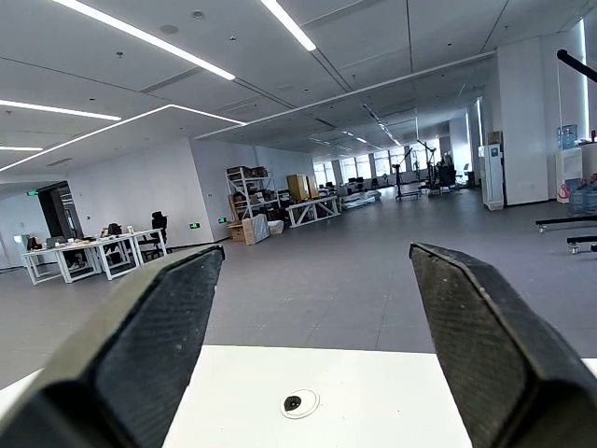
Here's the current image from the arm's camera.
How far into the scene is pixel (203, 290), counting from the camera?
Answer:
0.085 m.
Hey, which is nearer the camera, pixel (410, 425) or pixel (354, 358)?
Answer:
Pixel (410, 425).
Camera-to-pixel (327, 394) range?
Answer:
0.422 m.
